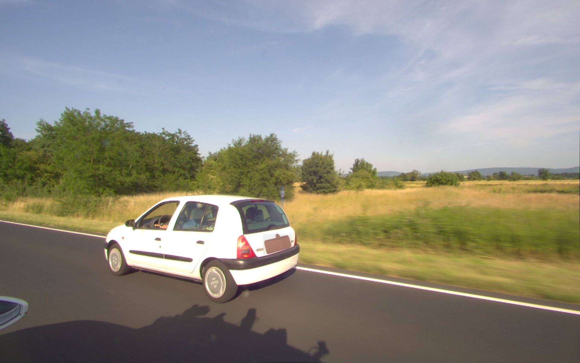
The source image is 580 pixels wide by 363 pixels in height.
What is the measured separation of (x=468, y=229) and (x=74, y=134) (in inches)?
1289

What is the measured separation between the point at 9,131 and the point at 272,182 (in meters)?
43.4

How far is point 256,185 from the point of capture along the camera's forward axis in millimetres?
28511

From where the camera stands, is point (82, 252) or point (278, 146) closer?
point (82, 252)

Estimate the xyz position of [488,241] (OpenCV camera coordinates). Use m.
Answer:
(5.69, 1.50, 8.49)

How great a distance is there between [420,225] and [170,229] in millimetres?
8306

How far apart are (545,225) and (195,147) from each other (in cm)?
5757

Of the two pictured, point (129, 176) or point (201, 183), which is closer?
point (201, 183)

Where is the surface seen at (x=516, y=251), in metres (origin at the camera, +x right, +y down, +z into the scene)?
(6.21, 1.69, 8.15)

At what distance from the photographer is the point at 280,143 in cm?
2963

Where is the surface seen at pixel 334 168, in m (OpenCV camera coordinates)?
(6.68, -2.61, 44.74)

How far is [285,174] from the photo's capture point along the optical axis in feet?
91.0

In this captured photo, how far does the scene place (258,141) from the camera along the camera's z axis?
2868cm

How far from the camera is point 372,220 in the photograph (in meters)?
12.6

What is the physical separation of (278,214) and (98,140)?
31590 mm

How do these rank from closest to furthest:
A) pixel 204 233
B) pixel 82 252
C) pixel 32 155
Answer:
pixel 204 233 < pixel 82 252 < pixel 32 155

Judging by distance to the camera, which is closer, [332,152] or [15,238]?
[15,238]

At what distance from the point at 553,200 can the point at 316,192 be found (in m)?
23.9

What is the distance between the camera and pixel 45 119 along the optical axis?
135 feet

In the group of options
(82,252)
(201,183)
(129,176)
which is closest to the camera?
(82,252)

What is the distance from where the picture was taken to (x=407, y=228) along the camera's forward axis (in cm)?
972

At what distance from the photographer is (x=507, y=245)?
8071mm

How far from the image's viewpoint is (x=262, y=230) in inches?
146
